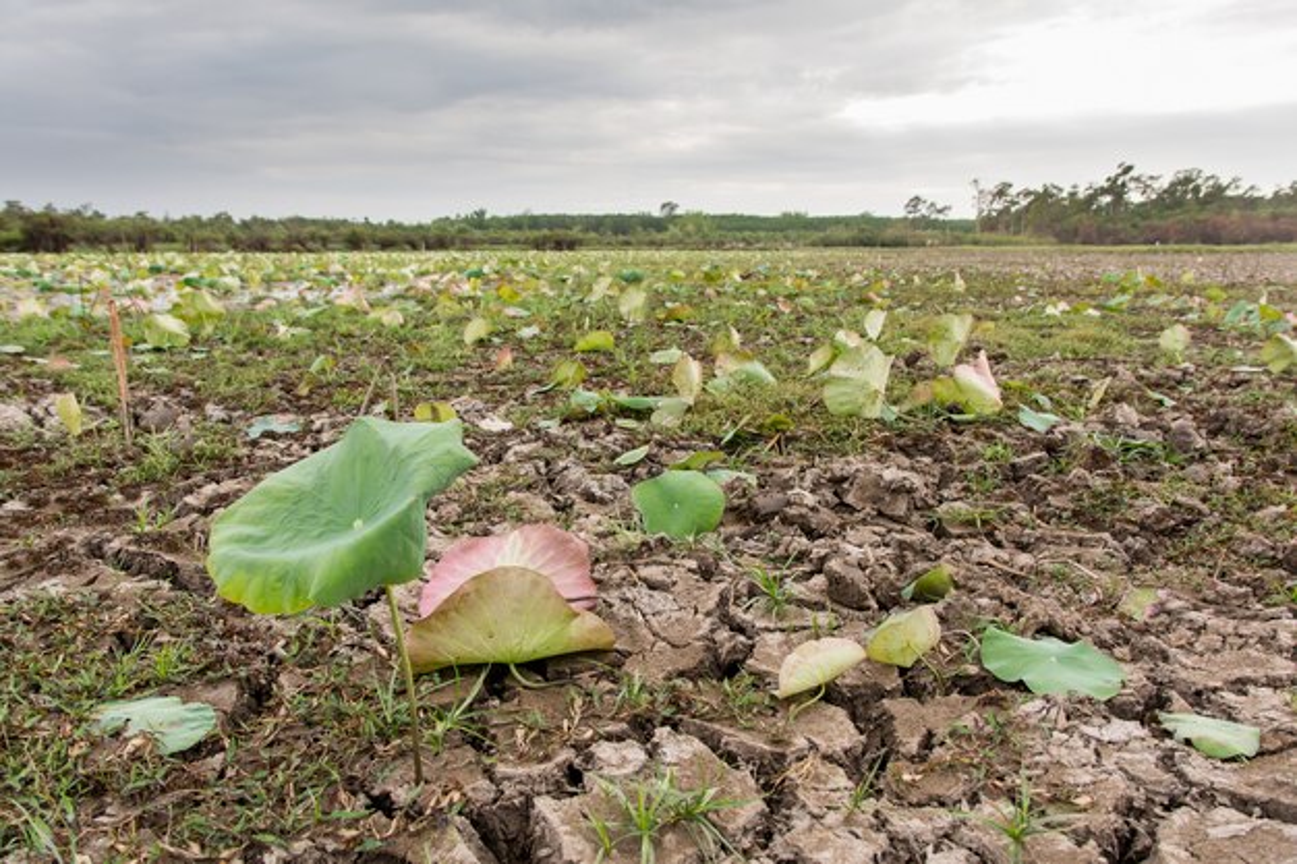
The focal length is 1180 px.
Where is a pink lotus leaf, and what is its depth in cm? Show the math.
Location: (514, 554)
Edges: (427, 570), (589, 558)
Span in pixels = sqrt((589 - 427)^2 + (570 - 558)^2) = 162 px
True span ≈ 19.8 cm
Depth = focal length * true span / span in pixels = 1180 * 19.8 / 162 = 144.2 cm
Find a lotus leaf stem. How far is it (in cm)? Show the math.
Location: (409, 682)
Edges: (388, 585), (421, 784)
Span in pixels = sqrt((421 - 388)^2 + (784 - 585)^2) = 202 px
True span ≈ 19.5 cm
Depth = focal length * true span / span in pixels = 1180 * 19.5 / 202 = 113.9 cm
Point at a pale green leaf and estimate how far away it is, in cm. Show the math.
Location: (1051, 664)
Edges: (983, 649), (1123, 680)
Span in pixels = sqrt((1123 - 983)^2 + (680 - 649)^2) = 143 px
True span ≈ 16.4 cm
Depth = focal length * true span / span in pixels = 1180 * 16.4 / 143 = 135.3 cm
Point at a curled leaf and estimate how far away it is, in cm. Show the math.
Location: (504, 624)
Edges: (409, 632), (597, 616)
Span in pixels = sqrt((597 - 409)^2 + (632 - 616)^2) = 189 px
True span ≈ 21.1 cm
Depth = focal length * true span / span in pixels = 1180 * 21.1 / 189 = 131.7 cm
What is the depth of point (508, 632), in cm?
132.1
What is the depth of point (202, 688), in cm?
134.1
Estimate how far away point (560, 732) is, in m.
1.262
